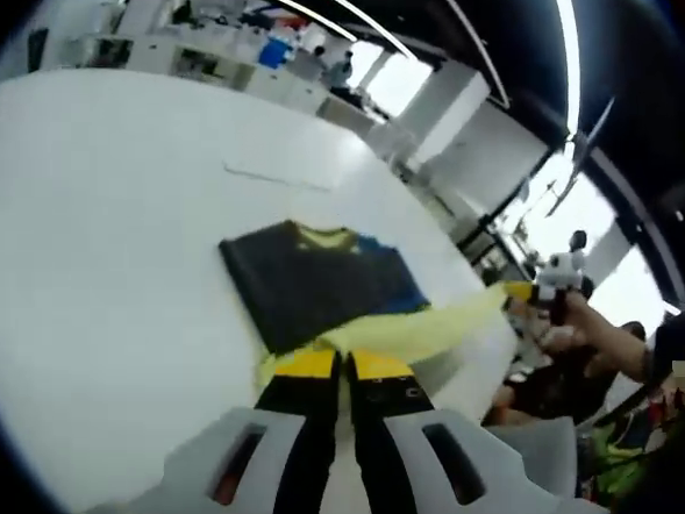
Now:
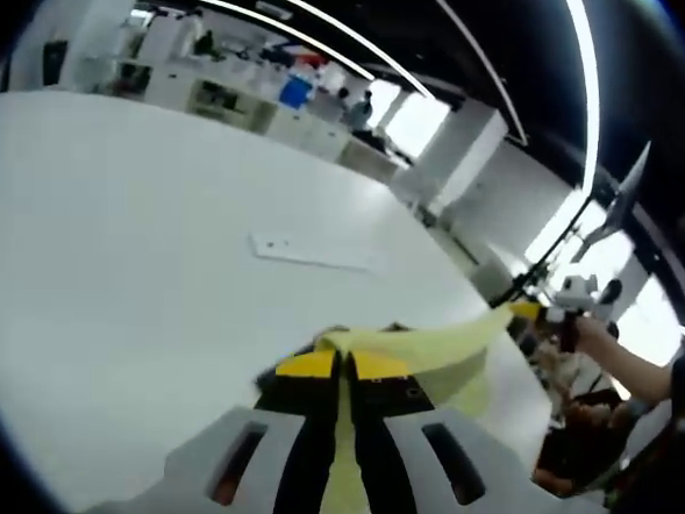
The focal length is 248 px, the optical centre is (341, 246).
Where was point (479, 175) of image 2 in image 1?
[460, 133]
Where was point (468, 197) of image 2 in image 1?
[447, 154]
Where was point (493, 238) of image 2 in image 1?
[471, 195]
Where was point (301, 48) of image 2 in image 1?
[282, 11]
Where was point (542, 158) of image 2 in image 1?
[524, 121]
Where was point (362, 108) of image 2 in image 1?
[341, 67]
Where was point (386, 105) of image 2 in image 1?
[368, 65]
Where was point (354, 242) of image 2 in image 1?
[311, 169]
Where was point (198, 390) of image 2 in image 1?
[173, 247]
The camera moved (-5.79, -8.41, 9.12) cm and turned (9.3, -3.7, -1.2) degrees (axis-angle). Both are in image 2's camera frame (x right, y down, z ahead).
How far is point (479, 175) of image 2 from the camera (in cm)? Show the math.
In image 1: (460, 133)
Lens distortion: too large to triangulate
Estimated depth ≈ 422.9 cm
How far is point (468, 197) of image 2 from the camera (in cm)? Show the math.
In image 1: (447, 154)
Lens distortion: too large to triangulate
Estimated depth ≈ 436.0 cm
